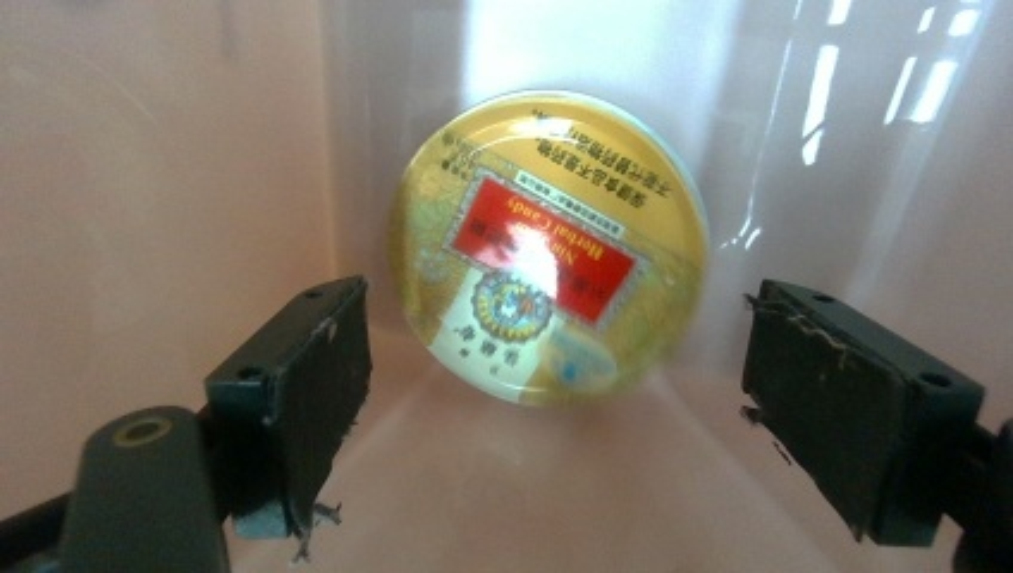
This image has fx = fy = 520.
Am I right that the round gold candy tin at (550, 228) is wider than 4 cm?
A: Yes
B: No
A
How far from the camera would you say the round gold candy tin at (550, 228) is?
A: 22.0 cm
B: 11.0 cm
B
